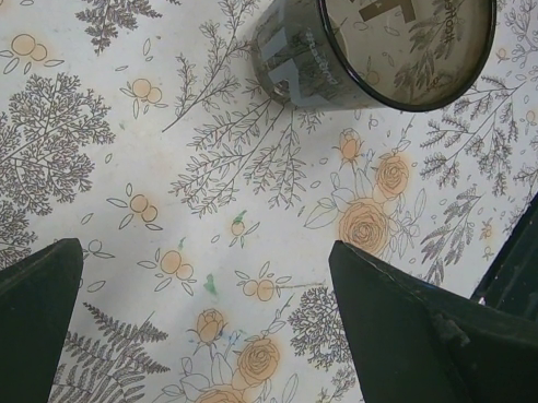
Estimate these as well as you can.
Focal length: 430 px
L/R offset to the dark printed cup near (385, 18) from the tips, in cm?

9.4 cm to the right.

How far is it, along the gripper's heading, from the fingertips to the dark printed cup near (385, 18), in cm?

13.8 cm.

